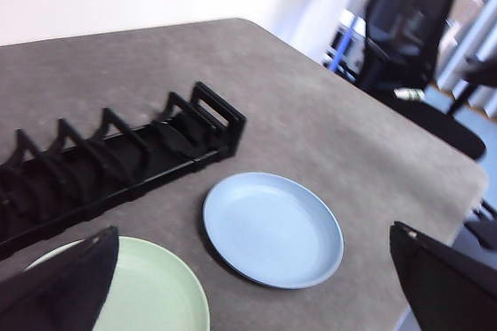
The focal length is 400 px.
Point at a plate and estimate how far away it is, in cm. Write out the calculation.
Position in the image: (269, 226)
Edges: (208, 194), (338, 266)
Apparent span = √((338 - 208)² + (266 - 194)²) = 149 px
Real span ≈ 20.0 cm
Distance = focal length · real span / apparent span = 400 · 20.0 / 149 = 53.7 cm
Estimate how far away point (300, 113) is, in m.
0.85
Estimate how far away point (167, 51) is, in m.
0.89
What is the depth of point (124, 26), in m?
0.90
